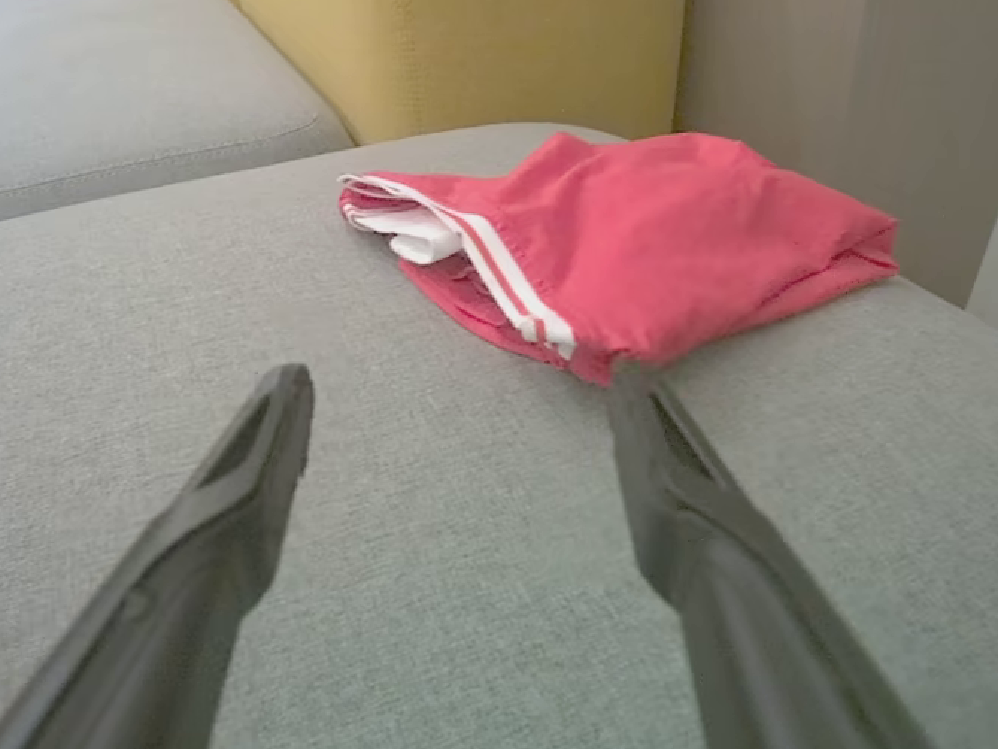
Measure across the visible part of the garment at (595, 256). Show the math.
Physical span ≈ 21.1 cm
Edges: (423, 290), (860, 204)
Span in pixels = sqrt((860 - 423)^2 + (290 - 204)^2) = 445 px
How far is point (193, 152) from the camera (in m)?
0.677
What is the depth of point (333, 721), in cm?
18.5
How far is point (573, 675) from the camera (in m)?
0.193
